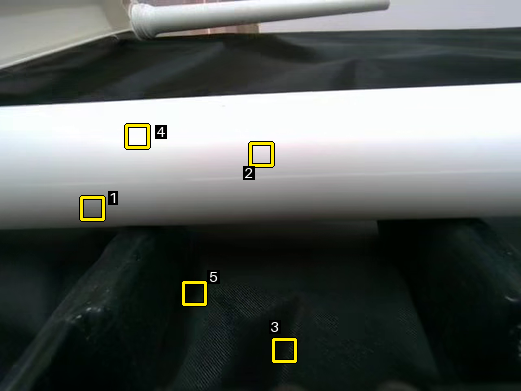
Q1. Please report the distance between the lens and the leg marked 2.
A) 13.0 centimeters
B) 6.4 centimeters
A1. B)

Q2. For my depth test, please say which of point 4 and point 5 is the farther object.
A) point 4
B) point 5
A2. B)

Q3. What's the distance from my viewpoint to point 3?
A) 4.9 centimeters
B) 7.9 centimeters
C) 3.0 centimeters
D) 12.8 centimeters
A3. B)

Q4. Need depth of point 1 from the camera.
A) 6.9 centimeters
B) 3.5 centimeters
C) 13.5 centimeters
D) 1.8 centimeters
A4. A)

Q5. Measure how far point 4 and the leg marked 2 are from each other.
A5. 2.5 centimeters

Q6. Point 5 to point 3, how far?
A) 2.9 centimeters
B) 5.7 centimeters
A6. A)

